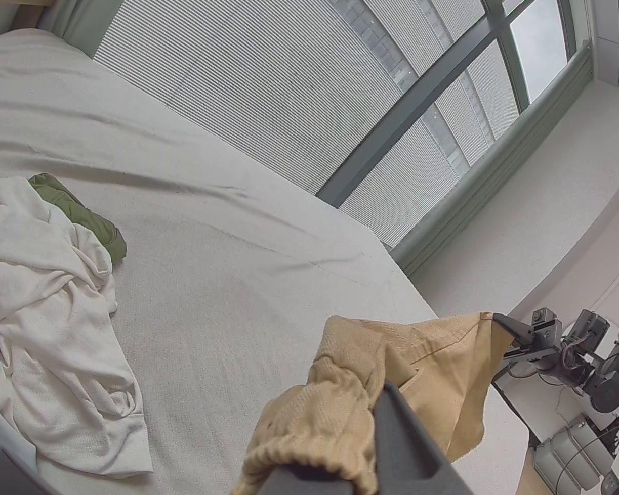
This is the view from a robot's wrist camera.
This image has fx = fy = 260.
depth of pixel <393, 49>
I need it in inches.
45.1 inches

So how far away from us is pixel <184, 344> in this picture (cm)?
30.7 centimeters

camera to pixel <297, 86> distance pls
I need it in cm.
116.1 centimeters

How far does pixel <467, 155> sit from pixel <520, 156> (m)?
0.547 meters

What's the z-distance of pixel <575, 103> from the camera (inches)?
55.5 inches

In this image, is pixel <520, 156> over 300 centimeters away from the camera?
no

